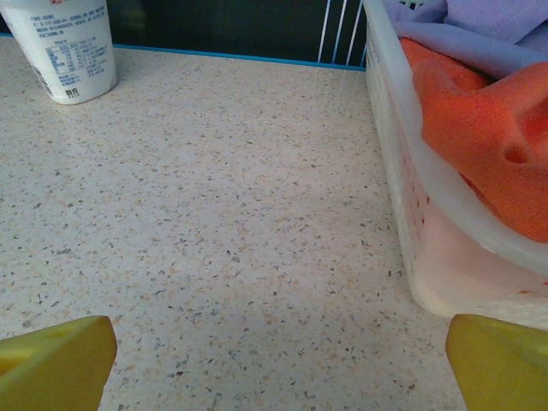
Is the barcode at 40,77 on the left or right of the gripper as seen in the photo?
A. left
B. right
A.
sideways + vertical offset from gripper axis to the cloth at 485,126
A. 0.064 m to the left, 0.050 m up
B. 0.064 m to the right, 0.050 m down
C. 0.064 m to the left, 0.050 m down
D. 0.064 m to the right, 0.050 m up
D.
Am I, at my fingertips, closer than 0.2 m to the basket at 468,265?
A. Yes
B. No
A.
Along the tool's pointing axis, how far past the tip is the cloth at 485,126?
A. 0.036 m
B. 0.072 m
A.
